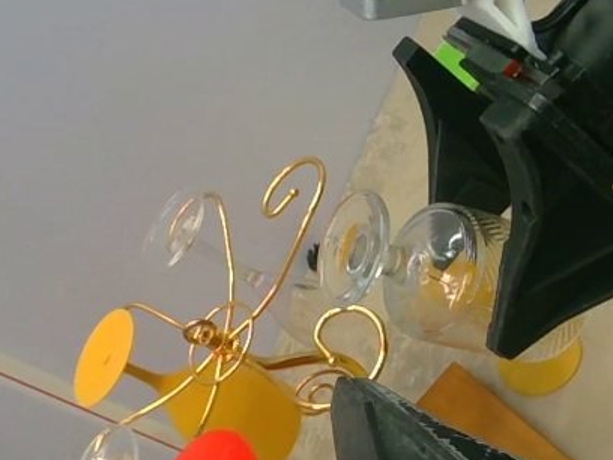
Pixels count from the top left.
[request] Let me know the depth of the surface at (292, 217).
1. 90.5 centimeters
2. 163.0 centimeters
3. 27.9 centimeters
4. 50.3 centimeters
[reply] 1
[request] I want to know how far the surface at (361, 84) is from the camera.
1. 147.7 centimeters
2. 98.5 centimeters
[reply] 2
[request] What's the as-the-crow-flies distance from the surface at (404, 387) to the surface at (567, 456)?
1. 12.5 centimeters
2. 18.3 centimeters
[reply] 2
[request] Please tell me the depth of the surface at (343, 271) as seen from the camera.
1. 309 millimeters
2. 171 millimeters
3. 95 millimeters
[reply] 1
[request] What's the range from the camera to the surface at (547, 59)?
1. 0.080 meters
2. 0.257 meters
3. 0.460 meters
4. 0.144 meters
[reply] 2
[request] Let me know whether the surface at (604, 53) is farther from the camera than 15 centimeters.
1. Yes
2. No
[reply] 1
